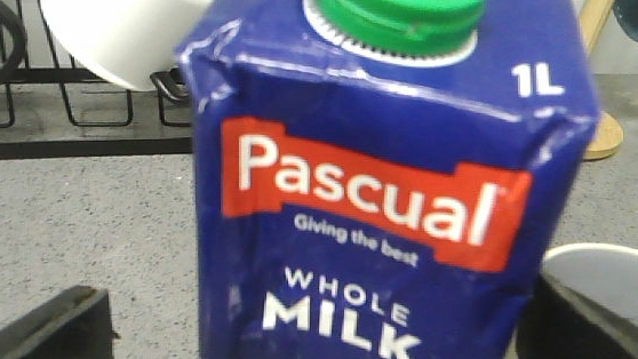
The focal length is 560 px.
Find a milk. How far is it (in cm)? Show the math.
Position in the image: (385, 230)
Opposite edges: (197, 217), (558, 217)
Apparent span = 558 − 197 = 361 px
Real span ≈ 5.2 cm
Distance from the camera = focal length × real span / apparent span = 560 × 5.2 / 361 = 8.1 cm
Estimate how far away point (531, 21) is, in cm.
8.4
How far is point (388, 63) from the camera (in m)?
0.074
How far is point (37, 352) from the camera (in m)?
0.074
